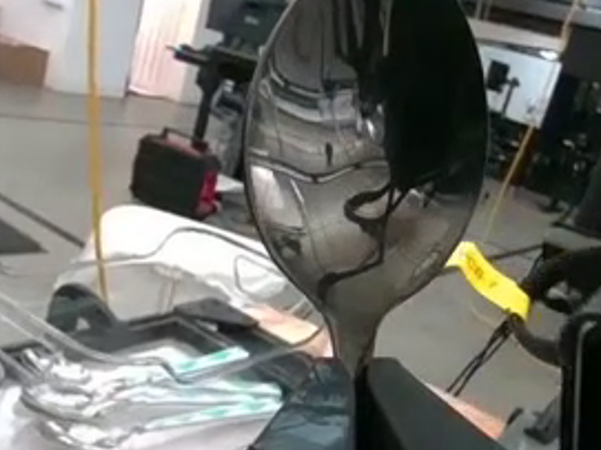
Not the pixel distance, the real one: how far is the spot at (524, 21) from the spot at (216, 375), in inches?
Best guess: 199.2 inches.

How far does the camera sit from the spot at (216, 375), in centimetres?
56.0 centimetres, roughly.

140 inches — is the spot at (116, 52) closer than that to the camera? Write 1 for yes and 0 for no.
0

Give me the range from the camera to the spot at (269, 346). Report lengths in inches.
Depth: 25.2 inches.

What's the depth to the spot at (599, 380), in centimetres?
It's roughly 15.3 centimetres from the lens.

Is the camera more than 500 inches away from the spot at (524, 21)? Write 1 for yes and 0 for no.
0

